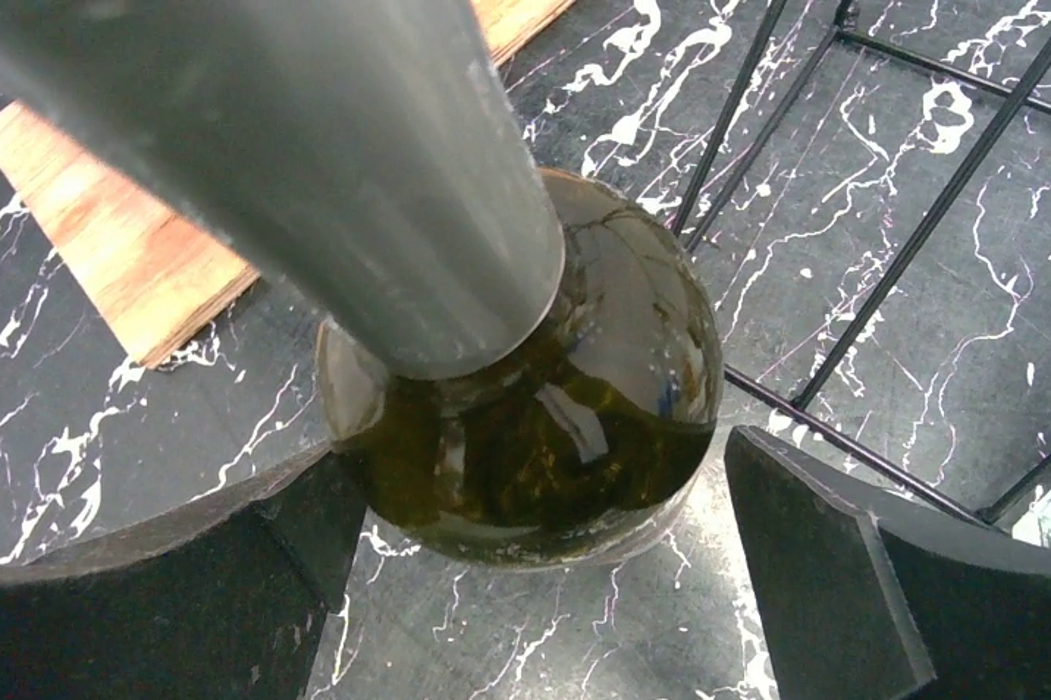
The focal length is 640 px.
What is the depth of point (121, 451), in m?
0.329
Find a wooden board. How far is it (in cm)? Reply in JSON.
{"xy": [160, 278], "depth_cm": 34.3}
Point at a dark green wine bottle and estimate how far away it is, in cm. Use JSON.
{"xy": [527, 461], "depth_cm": 9.1}
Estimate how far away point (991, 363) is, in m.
0.275
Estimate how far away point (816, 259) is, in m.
0.301
